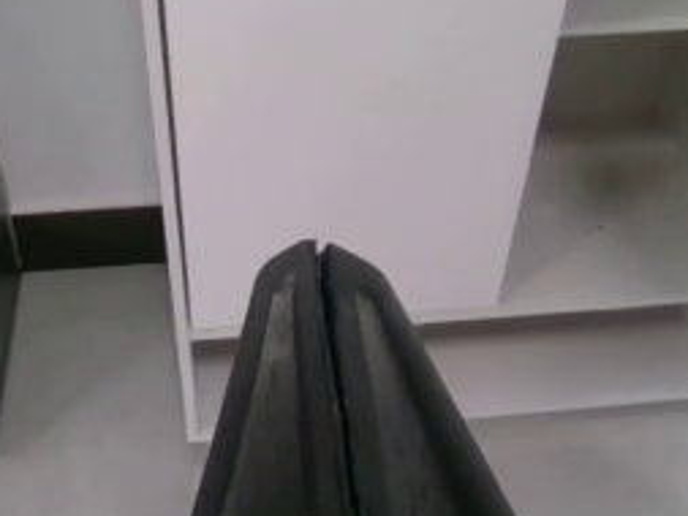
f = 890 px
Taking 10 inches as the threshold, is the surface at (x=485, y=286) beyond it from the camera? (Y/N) Y
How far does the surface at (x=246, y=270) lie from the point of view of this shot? around 23.3 inches
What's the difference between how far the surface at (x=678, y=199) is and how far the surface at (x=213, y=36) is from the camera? around 10.5 inches
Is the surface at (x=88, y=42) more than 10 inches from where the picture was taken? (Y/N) Y
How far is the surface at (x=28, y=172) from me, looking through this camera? around 31.3 inches
